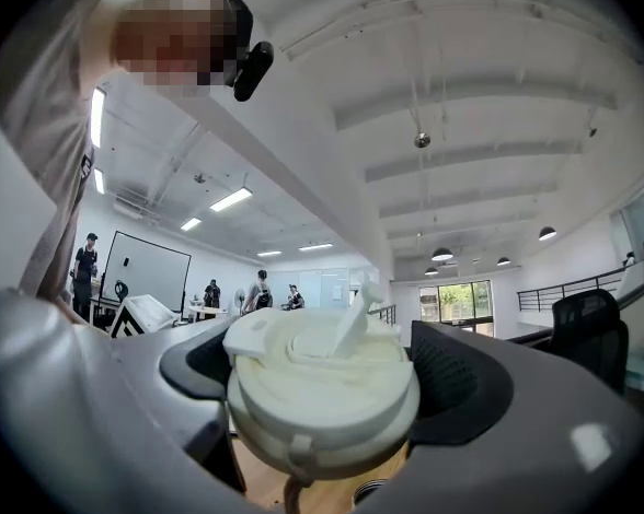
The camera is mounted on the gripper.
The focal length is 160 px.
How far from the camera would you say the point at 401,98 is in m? around 1.52 meters
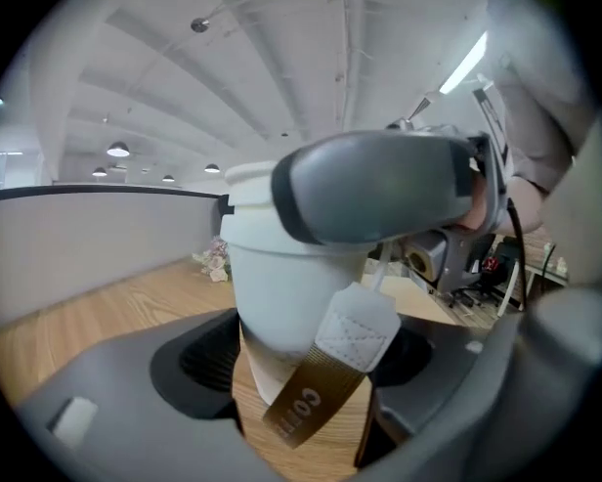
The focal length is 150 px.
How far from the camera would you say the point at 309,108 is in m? around 3.05 meters
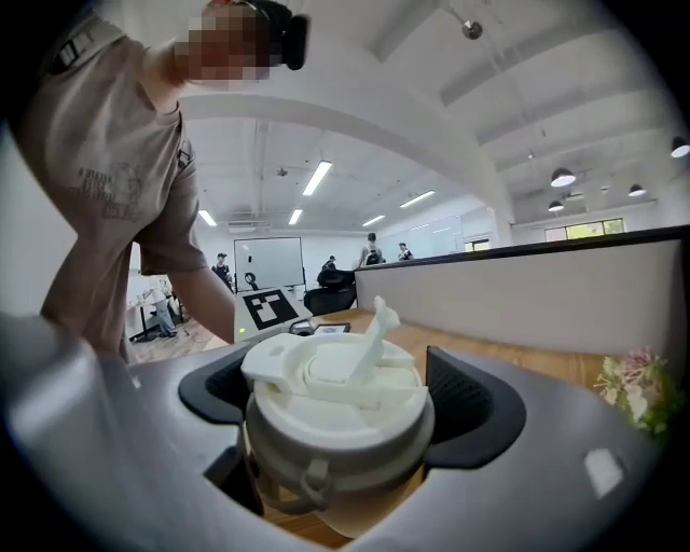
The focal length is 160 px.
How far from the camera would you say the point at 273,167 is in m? around 3.39 meters
